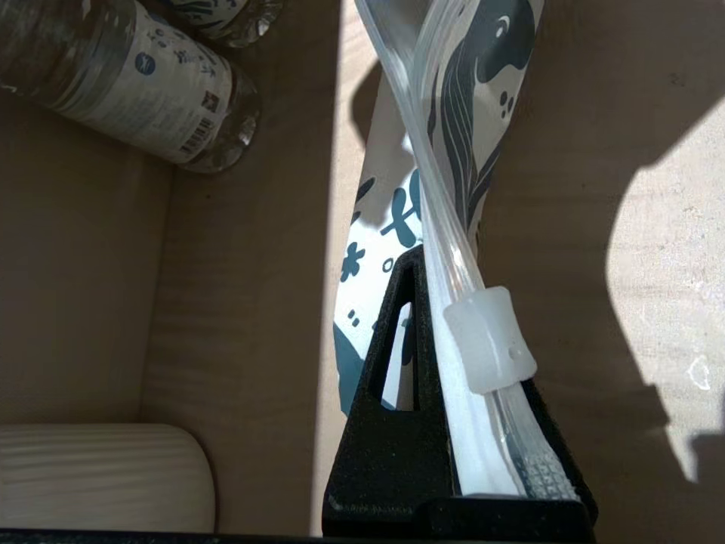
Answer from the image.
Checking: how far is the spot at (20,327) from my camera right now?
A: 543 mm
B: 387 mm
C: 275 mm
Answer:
C
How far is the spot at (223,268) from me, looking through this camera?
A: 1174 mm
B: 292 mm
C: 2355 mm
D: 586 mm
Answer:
B
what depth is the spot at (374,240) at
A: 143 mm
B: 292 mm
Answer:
A
